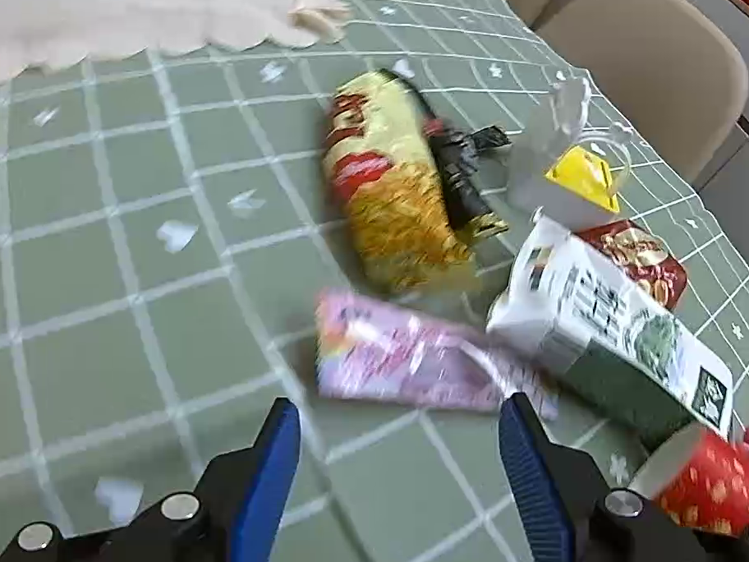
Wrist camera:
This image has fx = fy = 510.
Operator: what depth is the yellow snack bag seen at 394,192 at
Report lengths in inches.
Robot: 8.4in from the camera.
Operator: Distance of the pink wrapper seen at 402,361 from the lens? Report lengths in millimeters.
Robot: The depth is 186mm.
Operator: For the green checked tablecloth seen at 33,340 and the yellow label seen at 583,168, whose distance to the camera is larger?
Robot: I think the yellow label.
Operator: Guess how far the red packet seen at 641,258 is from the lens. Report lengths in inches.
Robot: Roughly 10.7in from the viewpoint.
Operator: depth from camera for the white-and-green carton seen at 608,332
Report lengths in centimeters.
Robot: About 21.3cm.
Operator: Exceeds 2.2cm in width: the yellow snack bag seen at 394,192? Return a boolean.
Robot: true
